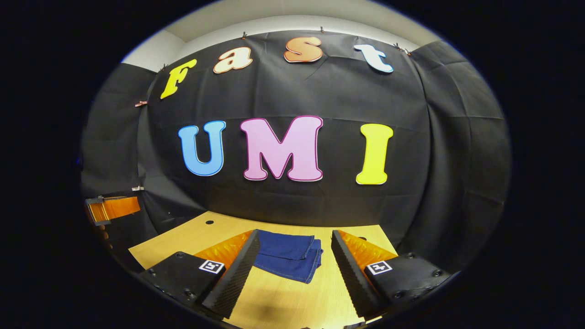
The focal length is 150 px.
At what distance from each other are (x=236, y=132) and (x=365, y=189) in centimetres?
65.9

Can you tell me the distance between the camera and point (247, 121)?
22.88 inches

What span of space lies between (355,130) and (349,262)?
587 millimetres

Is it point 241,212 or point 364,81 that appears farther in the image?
point 241,212

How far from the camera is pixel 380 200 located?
61.5cm

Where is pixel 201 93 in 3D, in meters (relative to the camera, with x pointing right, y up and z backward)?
(-0.474, 0.436, -0.554)

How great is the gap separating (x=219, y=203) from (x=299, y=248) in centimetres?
51.2

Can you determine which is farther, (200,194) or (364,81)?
(200,194)

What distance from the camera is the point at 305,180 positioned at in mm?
626

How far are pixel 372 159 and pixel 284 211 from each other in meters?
0.50

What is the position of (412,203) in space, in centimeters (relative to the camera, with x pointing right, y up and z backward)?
(66.8, -22.2, -59.4)

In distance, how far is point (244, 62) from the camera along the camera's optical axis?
510 mm

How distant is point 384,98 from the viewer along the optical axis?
50.1 cm

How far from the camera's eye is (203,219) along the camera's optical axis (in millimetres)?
703

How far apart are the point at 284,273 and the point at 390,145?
2.331ft

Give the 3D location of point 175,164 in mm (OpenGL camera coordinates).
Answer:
(-707, 23, -671)

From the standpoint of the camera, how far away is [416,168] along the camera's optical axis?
1.791 ft

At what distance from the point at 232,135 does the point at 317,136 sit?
0.38 meters

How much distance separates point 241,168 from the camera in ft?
2.14

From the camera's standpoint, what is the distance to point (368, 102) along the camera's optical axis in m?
0.52
